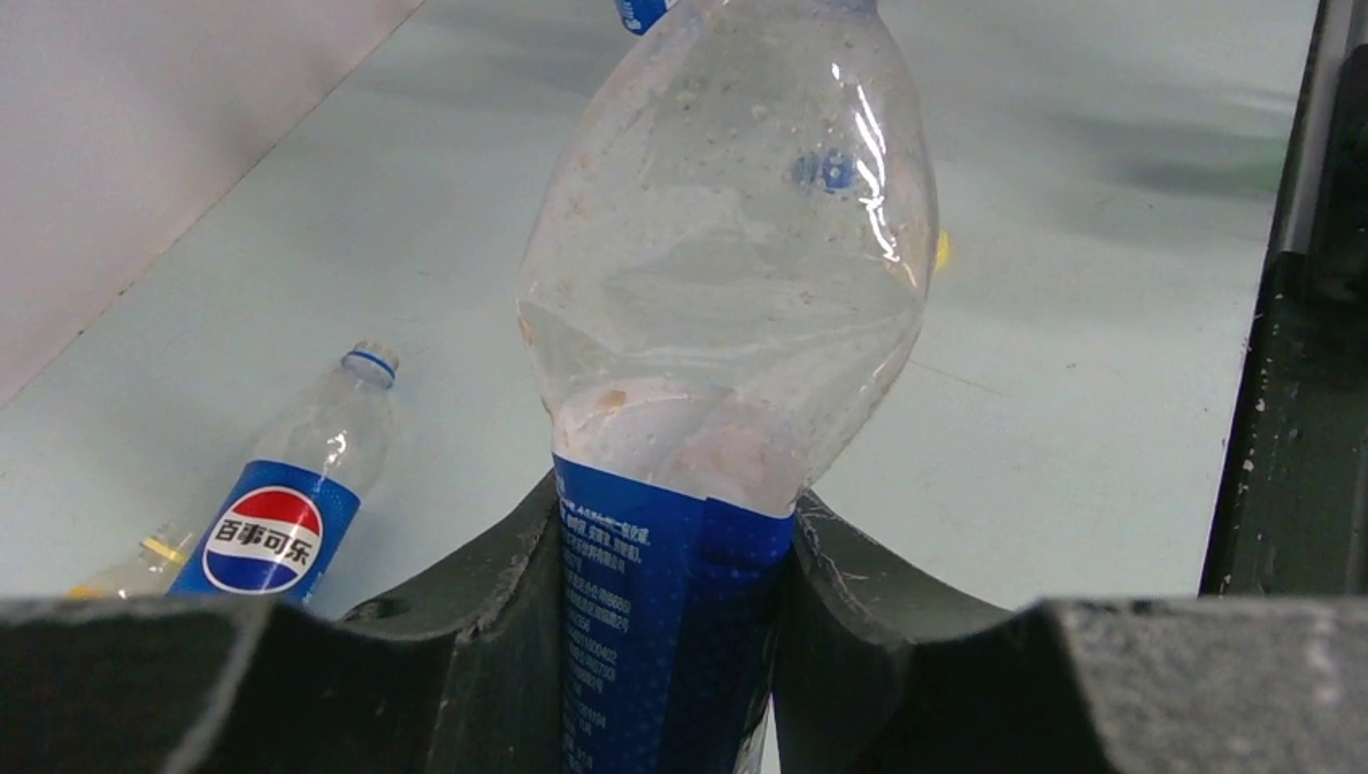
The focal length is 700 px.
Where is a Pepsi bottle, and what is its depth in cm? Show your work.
Position in the image: (273, 536)
Endpoints: (253, 454), (353, 517)
Size in pixels = √((353 - 253)² + (517 - 454)²) = 118 px
True size ≈ 5.9 cm
Depth = focal length × true size / size in pixels = 700 × 5.9 / 118 = 35.0 cm
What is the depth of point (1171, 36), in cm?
45.5
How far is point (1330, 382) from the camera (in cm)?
31.7
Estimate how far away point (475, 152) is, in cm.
53.0
